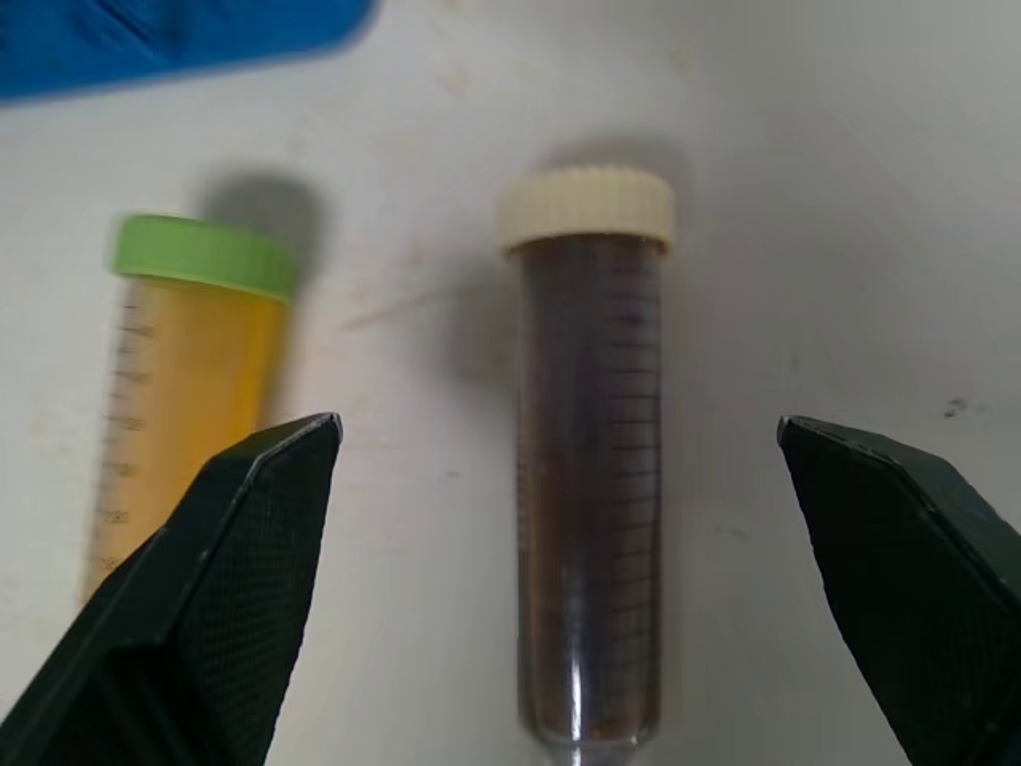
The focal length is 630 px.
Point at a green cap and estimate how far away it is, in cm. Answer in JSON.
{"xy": [157, 246], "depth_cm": 11.2}
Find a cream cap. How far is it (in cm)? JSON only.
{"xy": [576, 200], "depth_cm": 10.8}
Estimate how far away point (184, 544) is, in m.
0.061
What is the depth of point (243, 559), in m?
0.066
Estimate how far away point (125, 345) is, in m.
0.120
